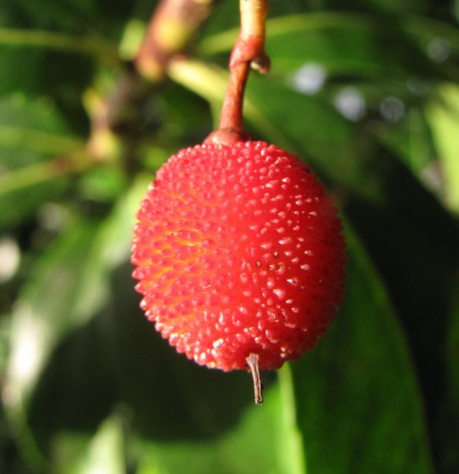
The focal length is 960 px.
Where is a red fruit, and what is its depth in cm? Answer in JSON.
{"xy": [239, 255], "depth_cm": 7.8}
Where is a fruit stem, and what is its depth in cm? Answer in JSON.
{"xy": [255, 378], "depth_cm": 8.0}
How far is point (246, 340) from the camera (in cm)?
7.9
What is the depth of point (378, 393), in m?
0.10
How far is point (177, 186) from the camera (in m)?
0.08
